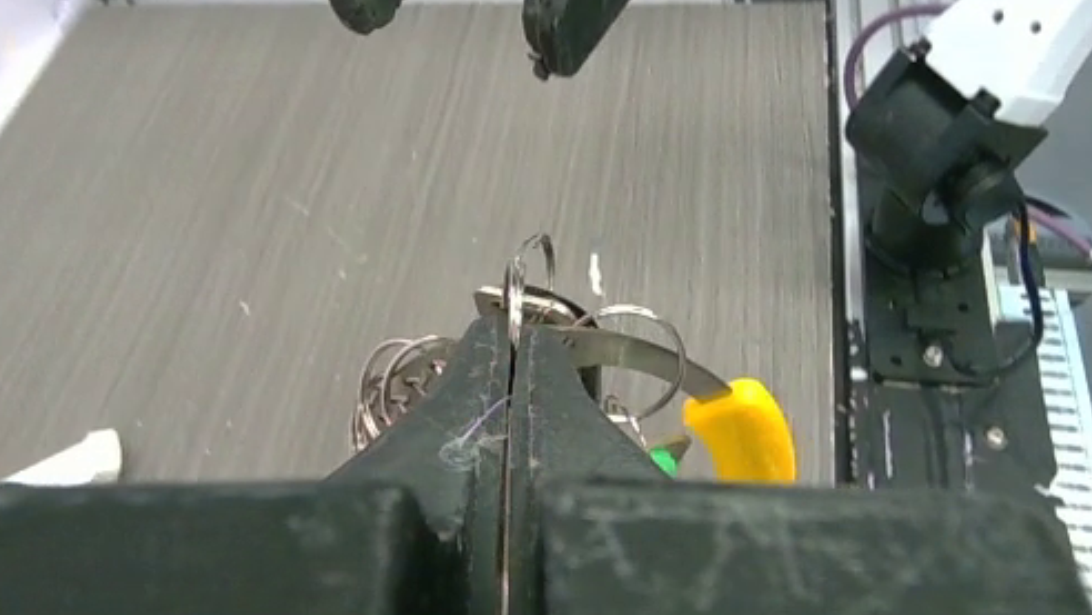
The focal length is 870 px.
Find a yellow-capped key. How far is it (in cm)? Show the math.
Pixel: (742, 427)
Edges: (712, 451), (786, 422)
Size in pixels = √((786 - 712)² + (451 - 422)²) = 79 px
True size ≈ 1.5 cm
Depth = focal length · true size / size in pixels = 870 · 1.5 / 79 = 16.5 cm
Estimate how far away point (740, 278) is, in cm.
56.3
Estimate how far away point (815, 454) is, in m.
0.488
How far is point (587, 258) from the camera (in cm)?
59.1
